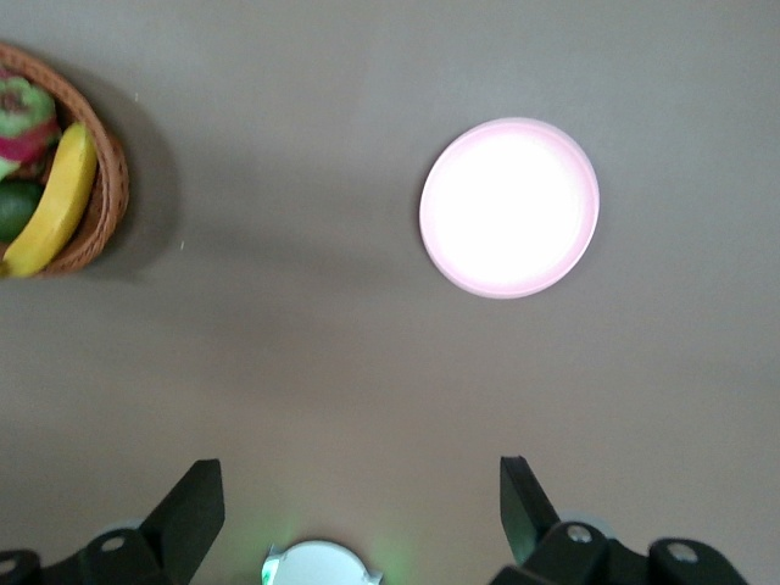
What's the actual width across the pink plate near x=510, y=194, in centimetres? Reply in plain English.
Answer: For the pink plate near x=510, y=194, the width is 20.1 centimetres.
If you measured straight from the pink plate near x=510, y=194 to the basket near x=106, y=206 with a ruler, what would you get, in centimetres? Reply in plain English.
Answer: The distance separating the pink plate near x=510, y=194 and the basket near x=106, y=206 is roughly 44.8 centimetres.
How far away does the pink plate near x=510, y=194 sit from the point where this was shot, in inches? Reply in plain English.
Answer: In this image, the depth of the pink plate near x=510, y=194 is roughly 20.9 inches.
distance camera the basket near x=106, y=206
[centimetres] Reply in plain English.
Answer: The distance from the camera to the basket near x=106, y=206 is 51.5 centimetres.
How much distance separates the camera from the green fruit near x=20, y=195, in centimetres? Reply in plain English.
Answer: In this image, the depth of the green fruit near x=20, y=195 is roughly 52.9 centimetres.
